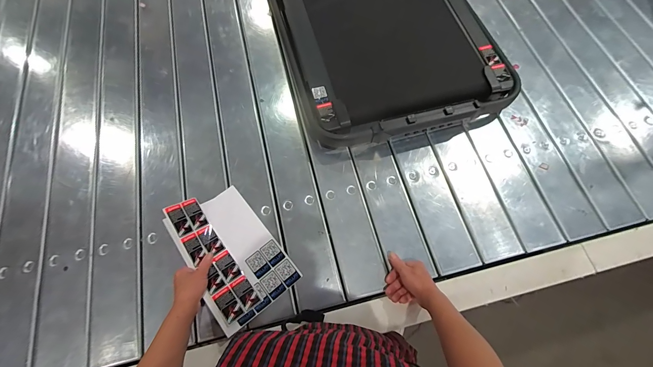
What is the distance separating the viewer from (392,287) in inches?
23.04

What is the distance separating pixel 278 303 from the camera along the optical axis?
0.583 metres

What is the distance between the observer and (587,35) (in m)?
0.920

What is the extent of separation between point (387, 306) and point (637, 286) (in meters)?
1.538

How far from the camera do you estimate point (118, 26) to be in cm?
89.4

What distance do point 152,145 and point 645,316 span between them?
2.085 m

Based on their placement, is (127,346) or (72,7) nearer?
(127,346)

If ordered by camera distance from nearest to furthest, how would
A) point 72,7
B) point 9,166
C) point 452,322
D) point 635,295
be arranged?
point 452,322, point 9,166, point 72,7, point 635,295

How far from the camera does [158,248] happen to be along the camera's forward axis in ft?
2.078

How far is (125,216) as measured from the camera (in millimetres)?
654

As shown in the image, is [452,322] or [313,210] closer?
[452,322]

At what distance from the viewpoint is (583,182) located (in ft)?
2.294

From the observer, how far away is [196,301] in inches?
20.65

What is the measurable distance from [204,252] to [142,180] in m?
0.252

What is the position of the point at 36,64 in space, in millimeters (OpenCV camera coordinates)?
(-851, -348, 851)

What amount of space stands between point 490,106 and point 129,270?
2.949ft

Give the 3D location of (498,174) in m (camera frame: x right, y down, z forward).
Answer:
(0.415, -0.023, 0.701)

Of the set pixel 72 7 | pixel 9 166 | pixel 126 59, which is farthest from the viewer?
pixel 72 7

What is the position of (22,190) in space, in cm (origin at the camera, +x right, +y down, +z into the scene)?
(-71.9, 1.6, 68.7)

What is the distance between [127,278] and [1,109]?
2.068 feet

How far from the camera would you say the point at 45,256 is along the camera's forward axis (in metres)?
0.619

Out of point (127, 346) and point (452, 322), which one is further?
point (127, 346)

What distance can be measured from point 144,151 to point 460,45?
2.853ft
